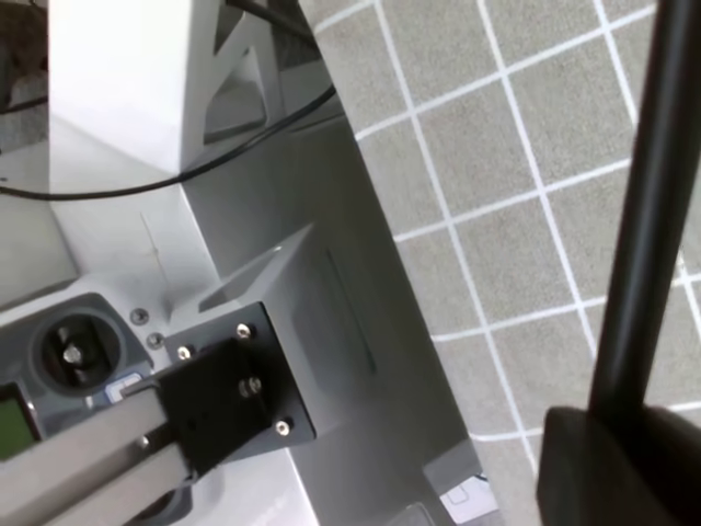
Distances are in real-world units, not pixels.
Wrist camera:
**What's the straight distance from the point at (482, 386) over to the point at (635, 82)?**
approx. 0.140 m

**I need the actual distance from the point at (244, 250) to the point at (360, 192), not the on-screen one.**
approx. 0.163 m

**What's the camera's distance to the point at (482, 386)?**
approx. 0.304 m

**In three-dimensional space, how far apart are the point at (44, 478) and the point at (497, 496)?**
approx. 0.198 m

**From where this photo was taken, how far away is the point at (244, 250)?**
approx. 0.491 m

